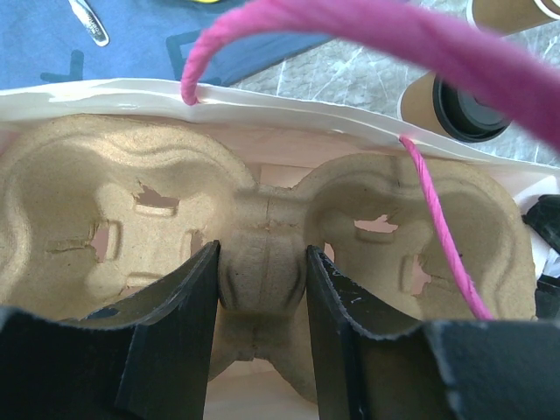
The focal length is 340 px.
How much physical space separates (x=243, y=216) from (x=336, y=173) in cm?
4.0

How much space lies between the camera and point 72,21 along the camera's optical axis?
0.309 meters

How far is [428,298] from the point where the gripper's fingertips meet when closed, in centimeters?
8.3

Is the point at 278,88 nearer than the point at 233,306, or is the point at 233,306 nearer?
the point at 233,306

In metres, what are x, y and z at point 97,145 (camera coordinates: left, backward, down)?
(0.068, -0.127, -0.025)

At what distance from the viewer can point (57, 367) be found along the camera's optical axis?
0.041 m

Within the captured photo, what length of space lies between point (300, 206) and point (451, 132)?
0.245 m

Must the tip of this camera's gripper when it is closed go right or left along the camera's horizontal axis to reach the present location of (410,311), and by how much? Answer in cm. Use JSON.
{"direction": "right", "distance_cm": 7.1}

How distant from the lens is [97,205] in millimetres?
156

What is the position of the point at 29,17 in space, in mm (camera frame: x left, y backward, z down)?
(221, -301, -173)

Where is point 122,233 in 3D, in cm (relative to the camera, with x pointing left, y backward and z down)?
(7.3, -16.0, 1.0)

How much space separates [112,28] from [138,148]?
26.2 centimetres

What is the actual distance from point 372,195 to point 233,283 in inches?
2.63

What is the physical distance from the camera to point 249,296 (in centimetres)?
13.2

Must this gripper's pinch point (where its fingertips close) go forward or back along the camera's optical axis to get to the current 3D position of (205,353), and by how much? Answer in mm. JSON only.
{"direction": "back", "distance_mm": 46}

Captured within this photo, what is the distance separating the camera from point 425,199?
0.134 metres

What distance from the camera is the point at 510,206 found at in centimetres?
13.4

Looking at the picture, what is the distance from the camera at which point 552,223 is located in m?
0.131

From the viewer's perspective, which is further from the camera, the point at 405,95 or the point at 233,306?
the point at 405,95

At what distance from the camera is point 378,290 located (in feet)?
0.563

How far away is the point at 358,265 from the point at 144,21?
1.009 feet

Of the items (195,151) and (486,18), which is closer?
(195,151)

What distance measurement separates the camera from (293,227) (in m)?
0.136

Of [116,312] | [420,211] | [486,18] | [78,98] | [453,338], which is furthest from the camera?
[486,18]

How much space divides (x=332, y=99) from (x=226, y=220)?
0.281 m

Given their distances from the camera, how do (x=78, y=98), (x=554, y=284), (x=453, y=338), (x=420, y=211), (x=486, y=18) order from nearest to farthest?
(x=453, y=338) → (x=78, y=98) → (x=420, y=211) → (x=554, y=284) → (x=486, y=18)

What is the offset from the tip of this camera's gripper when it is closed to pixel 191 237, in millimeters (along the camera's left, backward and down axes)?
(35, -10, -6)
